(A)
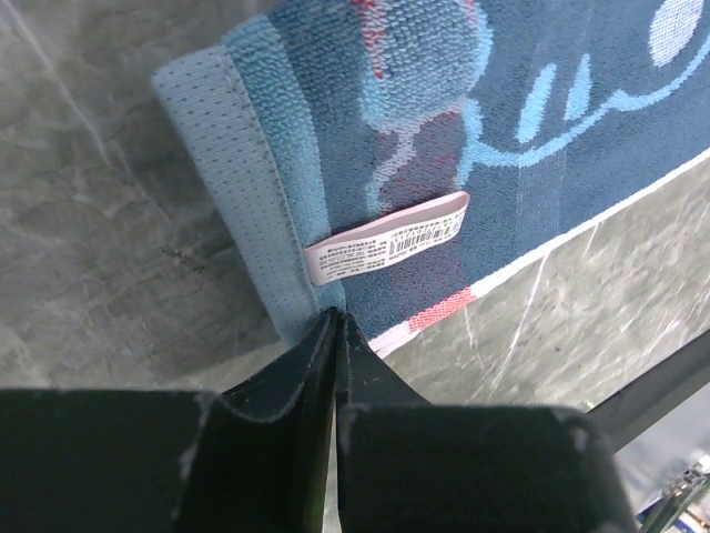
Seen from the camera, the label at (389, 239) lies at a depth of thirteen centimetres.
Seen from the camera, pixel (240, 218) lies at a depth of eleven centimetres.
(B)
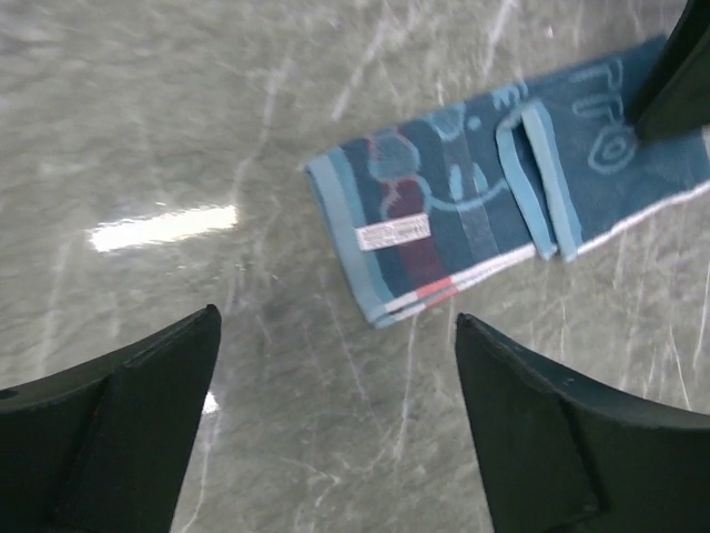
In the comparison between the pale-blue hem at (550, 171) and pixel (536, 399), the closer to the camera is pixel (536, 399).
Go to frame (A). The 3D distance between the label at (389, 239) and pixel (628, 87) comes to eleven centimetres.
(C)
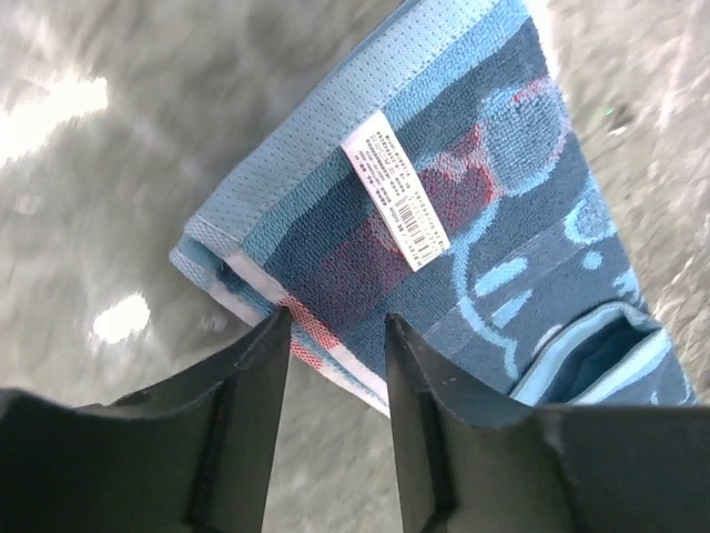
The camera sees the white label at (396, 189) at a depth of thirteen centimetres.
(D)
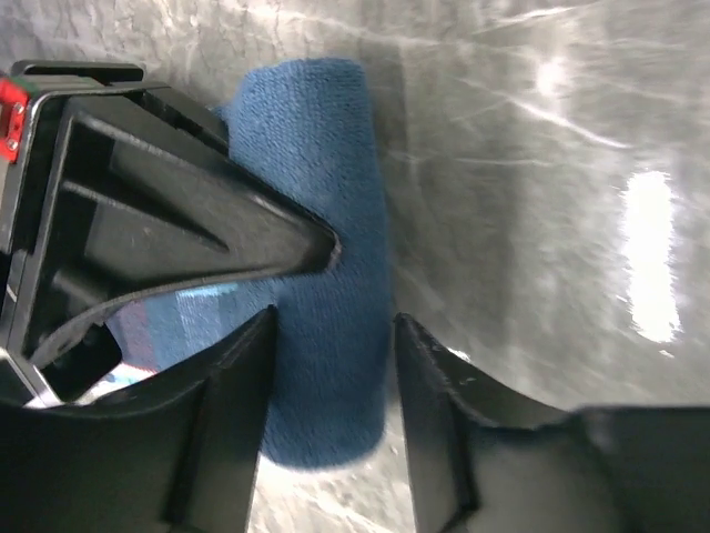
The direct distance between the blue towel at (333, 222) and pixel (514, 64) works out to seven centimetres.
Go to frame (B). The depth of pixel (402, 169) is thirty centimetres.
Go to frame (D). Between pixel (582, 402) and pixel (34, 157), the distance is eighteen centimetres.
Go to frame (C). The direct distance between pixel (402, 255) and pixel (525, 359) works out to nine centimetres.
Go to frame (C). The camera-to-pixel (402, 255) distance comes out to fifteen centimetres.
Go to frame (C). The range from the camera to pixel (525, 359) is twenty centimetres.
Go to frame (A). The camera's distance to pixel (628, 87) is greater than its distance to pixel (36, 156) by six centimetres.
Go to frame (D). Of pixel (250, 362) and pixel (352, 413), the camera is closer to pixel (250, 362).
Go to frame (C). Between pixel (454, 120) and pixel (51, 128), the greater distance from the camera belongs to pixel (454, 120).
